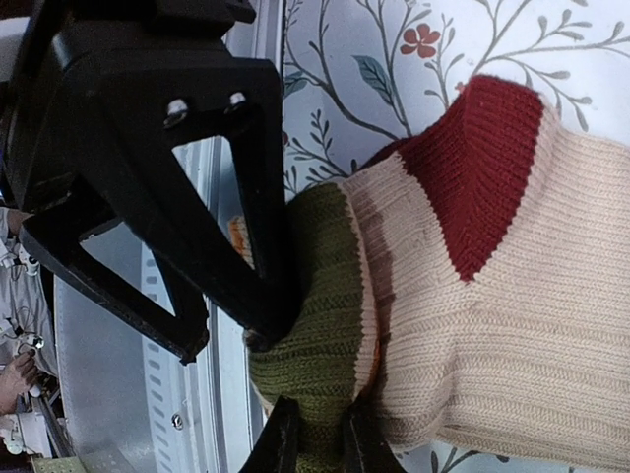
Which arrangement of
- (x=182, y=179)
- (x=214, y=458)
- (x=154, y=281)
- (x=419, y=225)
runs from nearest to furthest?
(x=182, y=179)
(x=419, y=225)
(x=214, y=458)
(x=154, y=281)

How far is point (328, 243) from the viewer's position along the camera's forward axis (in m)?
0.088

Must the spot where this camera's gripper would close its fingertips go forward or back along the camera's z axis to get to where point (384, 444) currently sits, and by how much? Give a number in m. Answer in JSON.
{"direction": "back", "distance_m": 0.029}

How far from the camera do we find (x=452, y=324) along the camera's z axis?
7.3cm

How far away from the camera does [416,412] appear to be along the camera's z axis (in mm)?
72

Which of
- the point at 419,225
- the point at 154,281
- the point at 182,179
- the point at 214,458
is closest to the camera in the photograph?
the point at 182,179

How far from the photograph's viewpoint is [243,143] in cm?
9.3

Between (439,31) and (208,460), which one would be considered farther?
(208,460)

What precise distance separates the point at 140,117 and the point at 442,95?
0.088 meters

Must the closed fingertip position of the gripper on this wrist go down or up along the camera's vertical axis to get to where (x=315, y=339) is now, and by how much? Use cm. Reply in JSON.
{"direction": "up", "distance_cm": 2.6}

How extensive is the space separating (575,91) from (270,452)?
123mm

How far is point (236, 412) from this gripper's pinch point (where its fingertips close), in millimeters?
68

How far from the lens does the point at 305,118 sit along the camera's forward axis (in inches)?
5.20

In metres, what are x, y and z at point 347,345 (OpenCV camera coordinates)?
(0.008, 0.028, 0.081)

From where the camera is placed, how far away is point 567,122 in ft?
0.238

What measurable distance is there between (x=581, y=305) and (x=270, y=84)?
99 millimetres

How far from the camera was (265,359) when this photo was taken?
0.290ft

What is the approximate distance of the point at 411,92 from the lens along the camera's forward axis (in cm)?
10.4

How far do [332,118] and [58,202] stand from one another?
0.104 metres

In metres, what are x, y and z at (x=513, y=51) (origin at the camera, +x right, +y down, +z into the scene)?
(0.062, -0.057, 0.083)

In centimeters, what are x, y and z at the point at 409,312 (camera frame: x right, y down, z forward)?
(2.3, 2.0, 8.1)

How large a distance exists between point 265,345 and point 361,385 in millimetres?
28

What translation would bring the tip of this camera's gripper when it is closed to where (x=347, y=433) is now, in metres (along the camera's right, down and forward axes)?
(0.006, -0.005, -0.023)

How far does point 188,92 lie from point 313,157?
0.068 meters

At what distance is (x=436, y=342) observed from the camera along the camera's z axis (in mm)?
74

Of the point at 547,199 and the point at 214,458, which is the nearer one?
the point at 547,199
